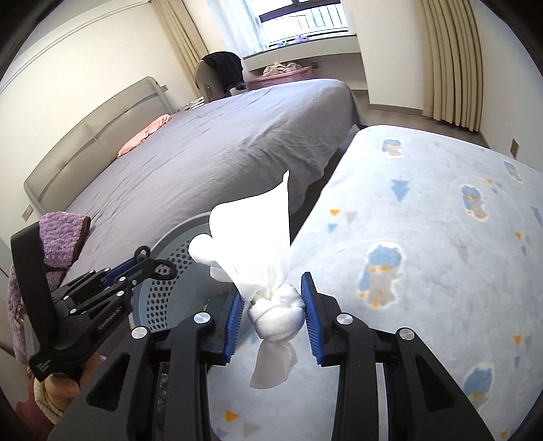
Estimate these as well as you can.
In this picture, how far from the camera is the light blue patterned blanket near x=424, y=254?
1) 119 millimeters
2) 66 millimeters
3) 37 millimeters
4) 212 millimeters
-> 4
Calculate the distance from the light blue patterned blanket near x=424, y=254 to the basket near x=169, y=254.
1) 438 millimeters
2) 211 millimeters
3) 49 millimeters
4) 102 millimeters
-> 1
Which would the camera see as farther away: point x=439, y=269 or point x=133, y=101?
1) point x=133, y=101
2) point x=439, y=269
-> 1
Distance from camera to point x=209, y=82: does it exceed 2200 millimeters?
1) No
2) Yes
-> 1
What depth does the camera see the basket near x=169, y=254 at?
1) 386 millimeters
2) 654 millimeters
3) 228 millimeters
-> 1
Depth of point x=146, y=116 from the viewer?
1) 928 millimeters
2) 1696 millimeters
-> 2
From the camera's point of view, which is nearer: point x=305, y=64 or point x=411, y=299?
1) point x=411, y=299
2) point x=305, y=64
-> 1
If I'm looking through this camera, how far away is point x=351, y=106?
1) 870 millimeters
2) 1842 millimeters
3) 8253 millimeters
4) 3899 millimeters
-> 1
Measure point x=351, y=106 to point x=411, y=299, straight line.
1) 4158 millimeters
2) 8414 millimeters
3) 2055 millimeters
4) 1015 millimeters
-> 4
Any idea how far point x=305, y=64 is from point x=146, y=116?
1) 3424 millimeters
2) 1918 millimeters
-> 2
